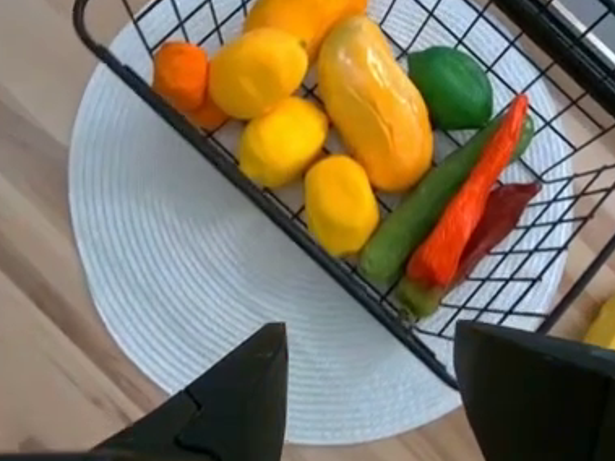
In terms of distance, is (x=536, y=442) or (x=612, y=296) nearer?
(x=536, y=442)

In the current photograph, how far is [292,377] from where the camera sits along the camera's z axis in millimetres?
364

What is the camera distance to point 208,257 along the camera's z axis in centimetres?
37.4

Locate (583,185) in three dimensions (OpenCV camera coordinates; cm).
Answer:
(22.0, -3.5, 41.2)

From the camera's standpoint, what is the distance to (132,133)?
15.24 inches

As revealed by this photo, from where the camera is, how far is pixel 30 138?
0.381 m

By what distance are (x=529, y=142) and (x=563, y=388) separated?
34.8 cm

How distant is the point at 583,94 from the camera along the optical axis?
1.315 ft

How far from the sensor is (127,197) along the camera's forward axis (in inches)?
14.87

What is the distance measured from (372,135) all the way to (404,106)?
1.14 inches

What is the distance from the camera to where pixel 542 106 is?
1.376 feet

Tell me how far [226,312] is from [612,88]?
1.141 feet

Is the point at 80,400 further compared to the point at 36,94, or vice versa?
the point at 36,94

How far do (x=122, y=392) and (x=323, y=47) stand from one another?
0.873 feet

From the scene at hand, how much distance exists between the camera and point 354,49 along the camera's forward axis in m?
0.345

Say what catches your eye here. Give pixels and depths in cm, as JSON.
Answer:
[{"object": "green round fruit", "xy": [455, 85], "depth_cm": 36.1}, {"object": "small orange fruit", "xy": [182, 72], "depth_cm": 31.9}]

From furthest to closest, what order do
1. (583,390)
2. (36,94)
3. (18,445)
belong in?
(36,94) → (18,445) → (583,390)

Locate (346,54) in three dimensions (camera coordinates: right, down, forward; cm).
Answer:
(2.6, -11.3, 34.5)
